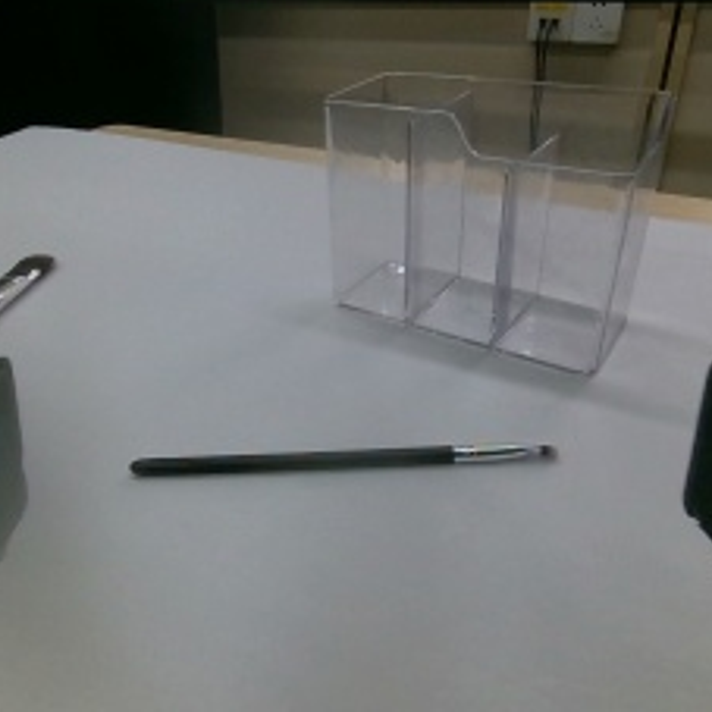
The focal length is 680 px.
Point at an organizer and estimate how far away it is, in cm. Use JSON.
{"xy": [494, 170], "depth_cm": 25.4}
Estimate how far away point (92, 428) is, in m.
0.27
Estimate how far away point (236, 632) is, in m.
0.19
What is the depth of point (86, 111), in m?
1.48
